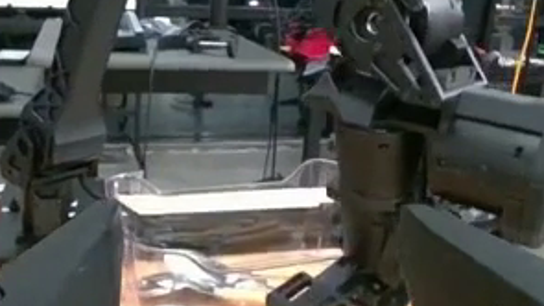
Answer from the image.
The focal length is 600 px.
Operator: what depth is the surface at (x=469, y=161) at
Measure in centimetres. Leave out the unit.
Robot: 32.0
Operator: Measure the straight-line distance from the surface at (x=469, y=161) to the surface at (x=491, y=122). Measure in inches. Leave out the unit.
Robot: 0.9
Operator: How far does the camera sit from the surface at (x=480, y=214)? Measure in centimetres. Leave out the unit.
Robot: 33.4
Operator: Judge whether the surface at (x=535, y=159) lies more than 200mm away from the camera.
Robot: Yes.
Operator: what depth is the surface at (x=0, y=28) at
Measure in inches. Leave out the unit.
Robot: 113.6
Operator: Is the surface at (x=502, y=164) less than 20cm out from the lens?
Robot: No.
